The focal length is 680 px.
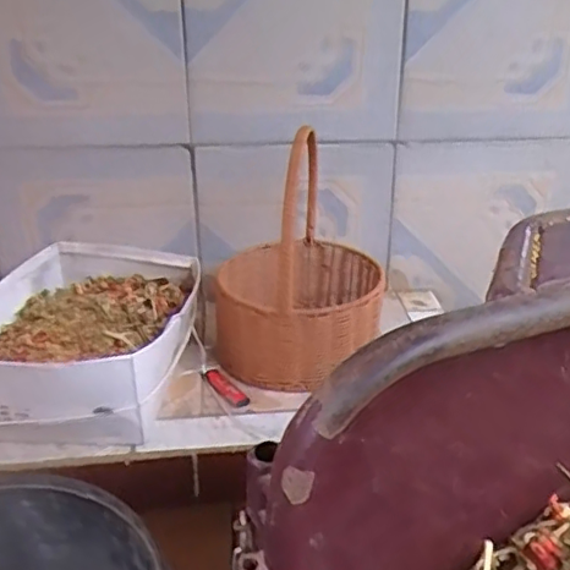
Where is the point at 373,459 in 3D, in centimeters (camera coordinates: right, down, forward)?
(4.2, 8.2, 32.4)

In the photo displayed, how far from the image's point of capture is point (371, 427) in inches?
12.23

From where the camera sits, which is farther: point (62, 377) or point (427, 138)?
point (427, 138)

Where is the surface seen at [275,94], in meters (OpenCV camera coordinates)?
(-0.013, -0.262, 0.940)

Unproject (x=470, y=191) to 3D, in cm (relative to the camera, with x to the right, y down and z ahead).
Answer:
(28.6, -14.4, 104.8)

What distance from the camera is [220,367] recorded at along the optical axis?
88.5cm

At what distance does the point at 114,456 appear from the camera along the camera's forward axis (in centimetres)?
75.3

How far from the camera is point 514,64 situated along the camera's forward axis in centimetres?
96.5

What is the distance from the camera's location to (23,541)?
634 mm

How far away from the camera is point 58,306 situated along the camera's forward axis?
85.6cm

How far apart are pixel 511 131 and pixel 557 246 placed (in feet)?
2.306

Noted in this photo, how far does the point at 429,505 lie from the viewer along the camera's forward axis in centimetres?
36.2

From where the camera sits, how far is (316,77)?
932mm

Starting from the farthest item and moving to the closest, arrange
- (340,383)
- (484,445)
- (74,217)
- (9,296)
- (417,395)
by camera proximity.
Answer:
(74,217) > (9,296) > (484,445) > (417,395) > (340,383)

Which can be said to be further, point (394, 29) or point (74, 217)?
point (74, 217)

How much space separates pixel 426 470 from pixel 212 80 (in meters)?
0.747

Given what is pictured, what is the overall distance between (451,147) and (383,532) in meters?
0.771

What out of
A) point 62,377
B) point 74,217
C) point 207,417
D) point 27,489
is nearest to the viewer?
point 27,489

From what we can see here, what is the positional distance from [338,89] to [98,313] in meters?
0.451

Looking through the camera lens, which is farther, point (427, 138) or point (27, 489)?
point (427, 138)

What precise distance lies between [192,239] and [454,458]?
761 mm

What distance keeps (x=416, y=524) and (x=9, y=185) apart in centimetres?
80.3

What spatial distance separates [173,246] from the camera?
1.049m
